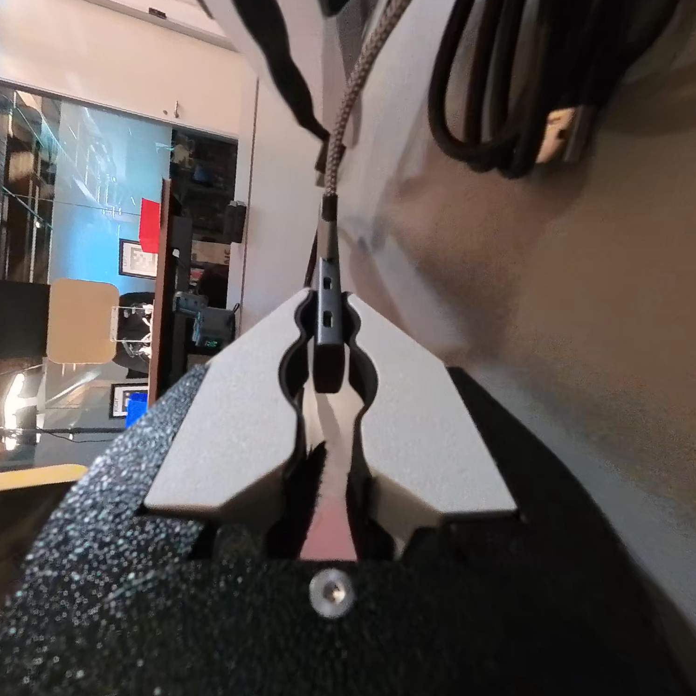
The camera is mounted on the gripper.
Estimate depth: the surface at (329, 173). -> Looks like 0.139 m.
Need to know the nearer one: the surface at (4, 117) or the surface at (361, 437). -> the surface at (361, 437)
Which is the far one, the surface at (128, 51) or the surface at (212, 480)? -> Farther: the surface at (128, 51)
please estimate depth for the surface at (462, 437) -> I'd say 0.079 m.
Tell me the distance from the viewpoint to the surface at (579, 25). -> About 0.079 m from the camera.
